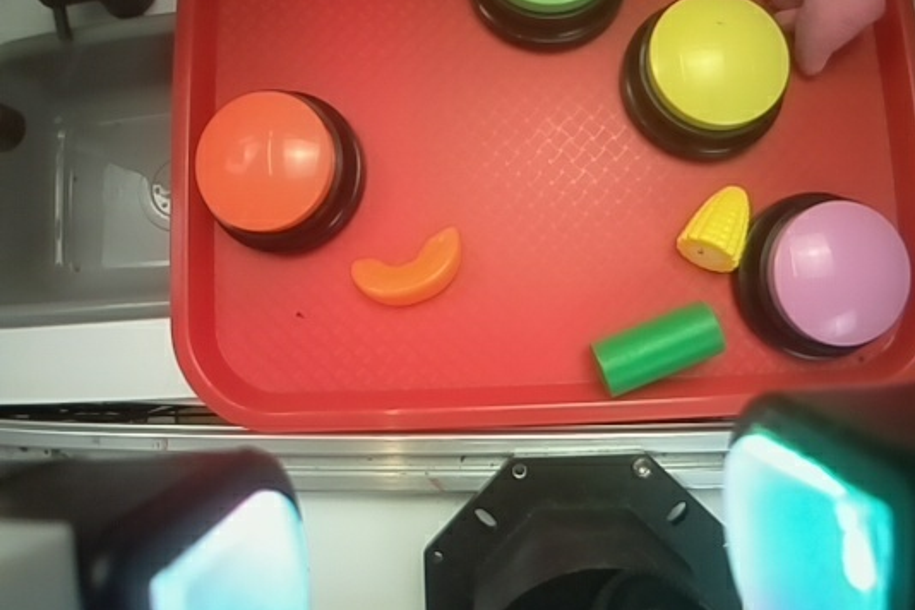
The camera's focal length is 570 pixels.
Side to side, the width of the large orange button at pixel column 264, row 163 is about 6.9 centimeters.
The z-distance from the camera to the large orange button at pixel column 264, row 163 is 26.9 centimeters.
